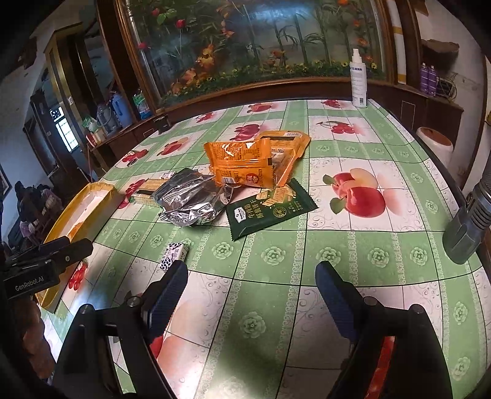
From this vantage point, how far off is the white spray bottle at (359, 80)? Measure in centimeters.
roughly 33.9 cm
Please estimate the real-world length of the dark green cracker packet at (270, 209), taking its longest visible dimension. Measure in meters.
roughly 0.094 m
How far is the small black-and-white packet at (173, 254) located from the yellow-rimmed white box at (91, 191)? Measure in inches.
roughly 15.5 in
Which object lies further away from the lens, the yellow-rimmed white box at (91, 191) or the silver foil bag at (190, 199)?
the yellow-rimmed white box
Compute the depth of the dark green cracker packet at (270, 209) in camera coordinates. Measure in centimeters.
roughly 19.9 cm
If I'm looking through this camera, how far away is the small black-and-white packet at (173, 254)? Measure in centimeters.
roughly 17.8 cm
